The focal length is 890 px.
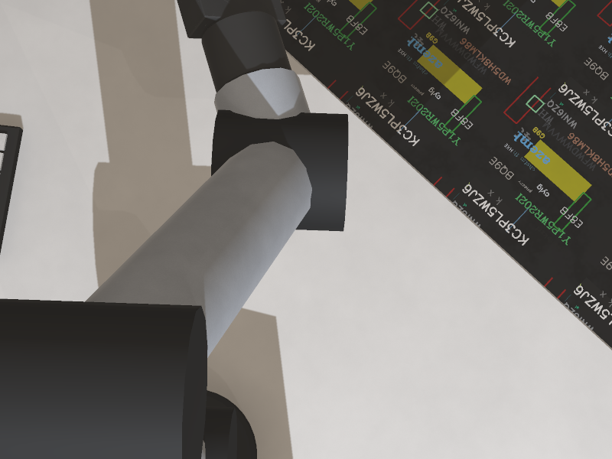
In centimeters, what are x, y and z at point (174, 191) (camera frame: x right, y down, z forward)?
(-12.6, -3.6, 84.7)

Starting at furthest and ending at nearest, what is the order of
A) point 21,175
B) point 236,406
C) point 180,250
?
point 21,175 → point 236,406 → point 180,250

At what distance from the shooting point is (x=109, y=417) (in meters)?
0.376

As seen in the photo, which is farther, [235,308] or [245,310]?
[245,310]

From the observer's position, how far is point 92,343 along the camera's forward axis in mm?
388

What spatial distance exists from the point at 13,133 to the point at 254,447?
14.70 inches

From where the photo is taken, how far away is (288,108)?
2.172 feet

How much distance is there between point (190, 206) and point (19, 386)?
18.9 cm

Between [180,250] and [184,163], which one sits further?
[184,163]

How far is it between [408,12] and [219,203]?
1278mm

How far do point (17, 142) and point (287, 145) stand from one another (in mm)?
334

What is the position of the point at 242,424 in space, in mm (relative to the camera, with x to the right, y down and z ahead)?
(-55, 170, 772)

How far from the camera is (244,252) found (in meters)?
0.520

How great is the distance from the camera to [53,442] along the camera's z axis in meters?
0.379

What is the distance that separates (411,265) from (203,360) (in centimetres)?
41.9

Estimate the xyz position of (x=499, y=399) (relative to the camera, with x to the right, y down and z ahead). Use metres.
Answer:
(0.177, 0.156, 0.810)

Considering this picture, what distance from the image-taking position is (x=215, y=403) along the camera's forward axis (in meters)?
0.775

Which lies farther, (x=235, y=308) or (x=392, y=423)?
(x=392, y=423)

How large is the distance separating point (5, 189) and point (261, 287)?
0.846ft

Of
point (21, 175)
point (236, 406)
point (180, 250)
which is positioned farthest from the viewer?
point (21, 175)

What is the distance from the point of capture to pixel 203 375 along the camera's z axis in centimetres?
44.6

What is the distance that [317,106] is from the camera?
0.864m

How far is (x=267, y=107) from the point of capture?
2.157ft
